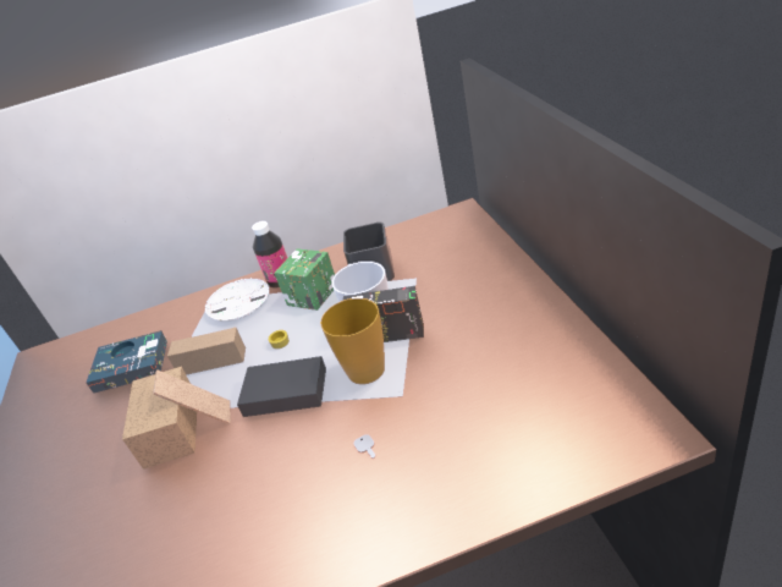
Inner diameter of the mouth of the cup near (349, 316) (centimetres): 9
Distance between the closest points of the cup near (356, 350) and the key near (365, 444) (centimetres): 10
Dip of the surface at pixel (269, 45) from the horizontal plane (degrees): 90
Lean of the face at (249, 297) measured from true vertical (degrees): 90
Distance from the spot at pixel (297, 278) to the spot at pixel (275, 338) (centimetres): 12
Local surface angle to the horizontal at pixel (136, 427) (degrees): 1
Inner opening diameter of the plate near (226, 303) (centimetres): 13
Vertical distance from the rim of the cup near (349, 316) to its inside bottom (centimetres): 11
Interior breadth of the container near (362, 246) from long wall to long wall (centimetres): 8
